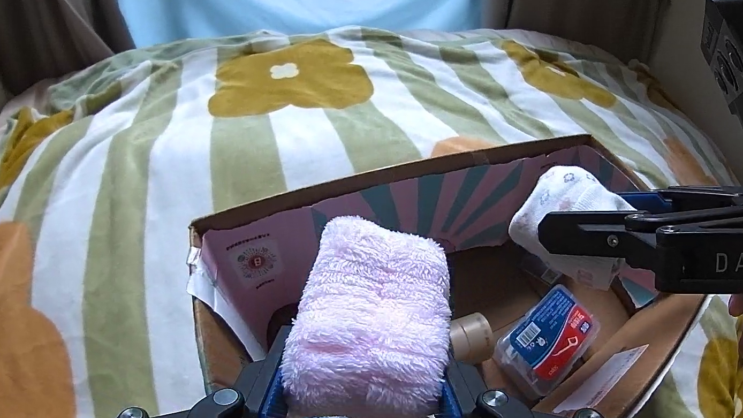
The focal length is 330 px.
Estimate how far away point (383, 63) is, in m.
0.48
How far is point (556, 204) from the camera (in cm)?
14.1
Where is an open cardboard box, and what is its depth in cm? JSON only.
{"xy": [308, 204], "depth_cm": 17.3}
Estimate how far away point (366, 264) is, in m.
0.11
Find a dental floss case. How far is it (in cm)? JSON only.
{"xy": [548, 343], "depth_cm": 19.4}
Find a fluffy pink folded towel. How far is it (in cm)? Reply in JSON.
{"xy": [369, 316], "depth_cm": 10.1}
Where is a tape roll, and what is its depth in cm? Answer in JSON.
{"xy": [474, 337], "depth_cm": 19.5}
